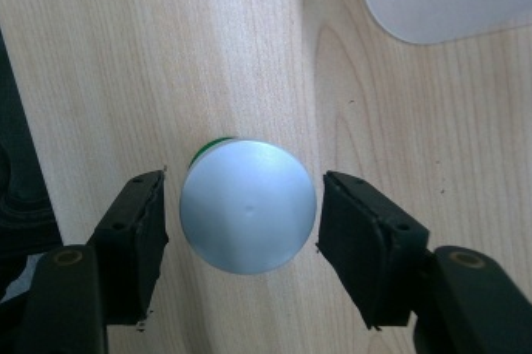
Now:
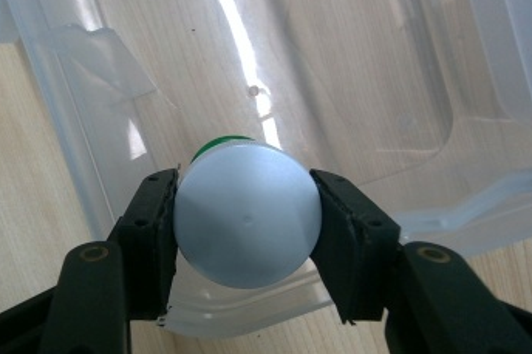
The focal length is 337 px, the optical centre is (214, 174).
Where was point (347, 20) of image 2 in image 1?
out of view
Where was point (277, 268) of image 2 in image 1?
moved
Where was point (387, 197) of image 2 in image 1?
out of view
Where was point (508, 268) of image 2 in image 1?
out of view
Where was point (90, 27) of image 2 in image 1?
out of view
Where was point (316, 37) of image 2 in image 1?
out of view
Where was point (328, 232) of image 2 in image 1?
on the gripper
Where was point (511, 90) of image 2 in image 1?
out of view
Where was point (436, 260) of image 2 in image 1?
on the gripper
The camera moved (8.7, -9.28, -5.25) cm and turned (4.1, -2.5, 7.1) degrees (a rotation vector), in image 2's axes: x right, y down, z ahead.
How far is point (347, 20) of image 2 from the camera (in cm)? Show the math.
In image 1: out of view, so can't triangulate
Depth ≈ 19.1 cm
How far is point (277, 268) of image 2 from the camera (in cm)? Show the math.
In image 1: it moved, so can't triangulate
Depth ≈ 8.8 cm
